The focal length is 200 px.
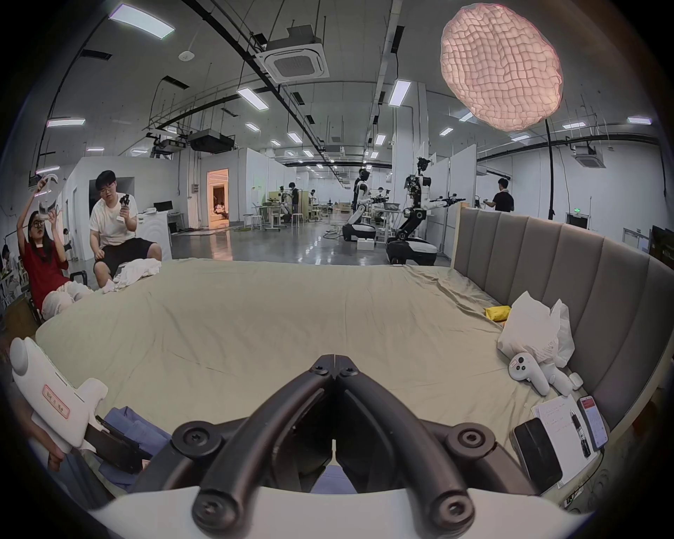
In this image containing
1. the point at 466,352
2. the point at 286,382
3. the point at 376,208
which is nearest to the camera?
the point at 286,382

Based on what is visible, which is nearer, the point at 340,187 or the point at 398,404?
the point at 398,404

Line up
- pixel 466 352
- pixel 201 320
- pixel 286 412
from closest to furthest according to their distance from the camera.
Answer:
pixel 286 412 → pixel 466 352 → pixel 201 320

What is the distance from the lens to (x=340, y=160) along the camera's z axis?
249.84 inches

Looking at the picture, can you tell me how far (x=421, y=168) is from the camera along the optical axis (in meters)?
2.286

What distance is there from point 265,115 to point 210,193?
3.388 meters

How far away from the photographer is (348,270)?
952 millimetres

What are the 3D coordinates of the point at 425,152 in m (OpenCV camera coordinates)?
(1.735, -2.313, 3.240)

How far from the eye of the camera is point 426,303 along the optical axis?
0.643 meters

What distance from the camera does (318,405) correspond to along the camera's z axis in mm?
73

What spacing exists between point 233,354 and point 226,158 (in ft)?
24.904

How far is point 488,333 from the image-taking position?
45.4 centimetres

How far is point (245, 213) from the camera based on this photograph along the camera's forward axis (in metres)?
6.150

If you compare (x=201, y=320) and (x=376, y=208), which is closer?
(x=201, y=320)

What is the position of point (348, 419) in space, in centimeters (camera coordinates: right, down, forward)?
(0.5, 6.6, 7.2)

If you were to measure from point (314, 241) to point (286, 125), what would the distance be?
4808 millimetres

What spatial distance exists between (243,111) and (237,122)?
21.61 inches

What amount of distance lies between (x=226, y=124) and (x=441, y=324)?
783.8cm

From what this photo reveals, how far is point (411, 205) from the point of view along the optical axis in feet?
8.471

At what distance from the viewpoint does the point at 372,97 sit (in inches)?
175.55

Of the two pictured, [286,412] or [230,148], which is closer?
[286,412]

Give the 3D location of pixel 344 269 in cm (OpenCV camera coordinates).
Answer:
(3.4, -0.3, 96.2)

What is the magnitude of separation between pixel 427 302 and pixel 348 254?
2.580 metres
